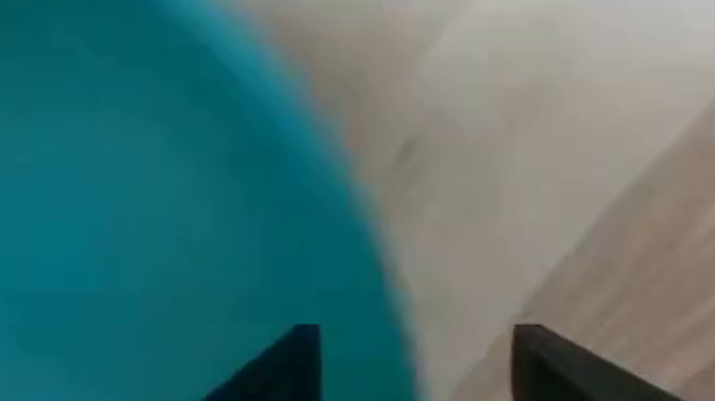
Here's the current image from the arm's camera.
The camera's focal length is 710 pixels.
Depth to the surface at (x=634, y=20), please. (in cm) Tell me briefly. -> I'd say 14cm.
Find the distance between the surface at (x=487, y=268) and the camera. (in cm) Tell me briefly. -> It's 15cm away.
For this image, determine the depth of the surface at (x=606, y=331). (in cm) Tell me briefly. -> Roughly 15cm from the viewpoint.
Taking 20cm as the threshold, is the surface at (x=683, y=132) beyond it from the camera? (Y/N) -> N
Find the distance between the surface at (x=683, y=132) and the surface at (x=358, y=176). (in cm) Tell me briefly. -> It comes to 7cm.
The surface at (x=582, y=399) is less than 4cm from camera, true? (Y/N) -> N
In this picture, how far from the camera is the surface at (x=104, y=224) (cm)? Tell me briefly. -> 15cm or so.
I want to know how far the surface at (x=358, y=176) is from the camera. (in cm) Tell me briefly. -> About 15cm from the camera.
